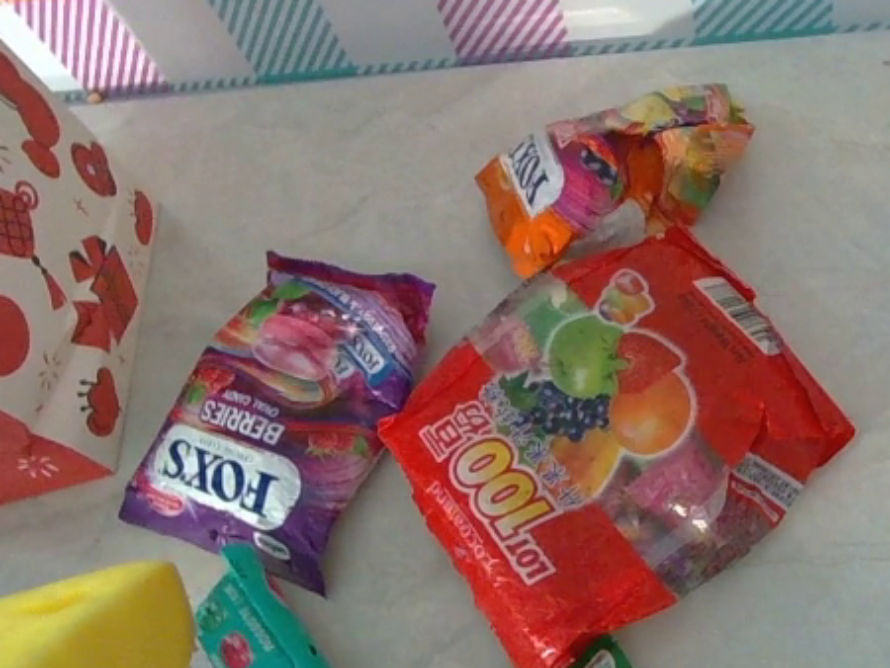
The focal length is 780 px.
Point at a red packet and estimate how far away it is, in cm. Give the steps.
Position in the image: (620, 447)
Opposite edges: (512, 296), (706, 580)
Size in pixels = sqrt((706 - 512)**2 + (580 - 296)**2) = 344 px
True size ~ 14.4 cm
Distance = focal length * true size / size in pixels = 780 * 14.4 / 344 = 32.7 cm
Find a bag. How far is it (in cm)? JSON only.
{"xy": [24, 327], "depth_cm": 38.2}
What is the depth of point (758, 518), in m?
0.312
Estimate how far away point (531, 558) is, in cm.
29.8
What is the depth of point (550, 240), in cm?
37.9
